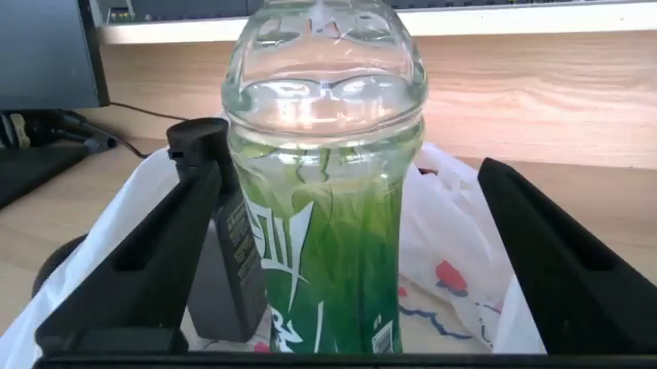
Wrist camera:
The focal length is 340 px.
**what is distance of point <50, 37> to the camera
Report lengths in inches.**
12.0

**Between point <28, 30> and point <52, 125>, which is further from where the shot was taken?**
point <52, 125>

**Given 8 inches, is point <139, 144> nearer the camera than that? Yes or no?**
no

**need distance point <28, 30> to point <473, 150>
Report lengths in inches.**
18.5

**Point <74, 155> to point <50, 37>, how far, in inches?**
7.6

